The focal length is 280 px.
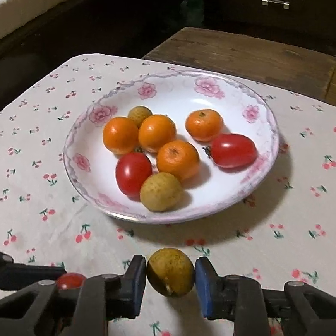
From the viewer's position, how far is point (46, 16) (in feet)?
1.50

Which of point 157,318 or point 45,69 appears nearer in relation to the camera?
point 157,318

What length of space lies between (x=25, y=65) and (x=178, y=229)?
41.6 centimetres

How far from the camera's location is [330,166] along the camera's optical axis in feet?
0.77

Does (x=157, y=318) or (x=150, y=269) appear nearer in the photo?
(x=150, y=269)

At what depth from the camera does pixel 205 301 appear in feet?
0.32

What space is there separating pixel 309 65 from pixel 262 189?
26.1 cm

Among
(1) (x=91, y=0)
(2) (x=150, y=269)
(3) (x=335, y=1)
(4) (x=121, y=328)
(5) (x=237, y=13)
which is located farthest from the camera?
(5) (x=237, y=13)

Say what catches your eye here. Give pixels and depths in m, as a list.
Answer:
- brownish-yellow round fruit (170, 273): 0.132 m

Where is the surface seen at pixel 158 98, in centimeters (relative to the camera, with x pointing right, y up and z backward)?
(-1.1, 7.6, -31.2)

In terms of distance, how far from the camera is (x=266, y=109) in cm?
24.7

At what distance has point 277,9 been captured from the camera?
0.84m

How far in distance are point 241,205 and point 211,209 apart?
0.05 meters

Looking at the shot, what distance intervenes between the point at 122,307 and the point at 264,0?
3.402 ft

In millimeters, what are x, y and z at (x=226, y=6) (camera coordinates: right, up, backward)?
(212, 600, -934)

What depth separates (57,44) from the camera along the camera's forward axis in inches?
19.51

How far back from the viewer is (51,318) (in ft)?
0.23

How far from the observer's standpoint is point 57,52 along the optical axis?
0.50 m
